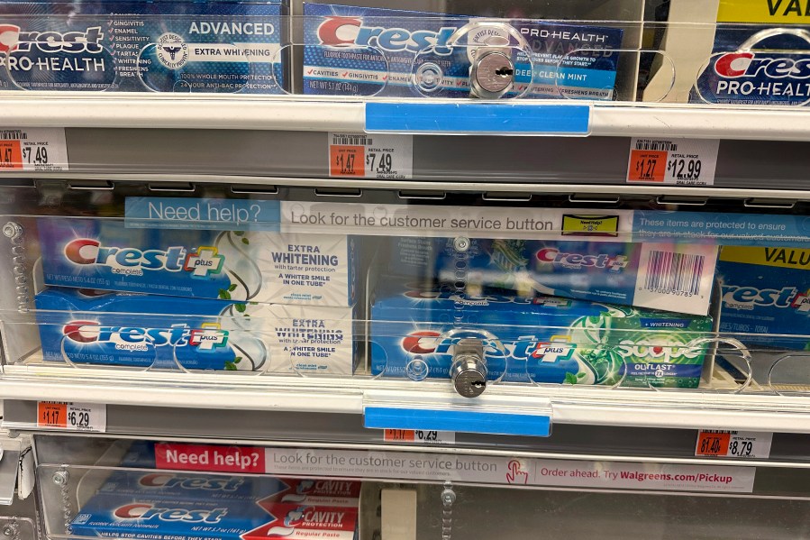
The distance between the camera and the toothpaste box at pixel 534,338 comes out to 16.8 inches.
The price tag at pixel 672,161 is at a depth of 14.6 inches.
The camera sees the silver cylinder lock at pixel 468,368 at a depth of 15.7 inches.
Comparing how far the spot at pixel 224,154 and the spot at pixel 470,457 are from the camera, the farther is the spot at pixel 470,457.
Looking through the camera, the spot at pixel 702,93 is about 14.4 inches away.
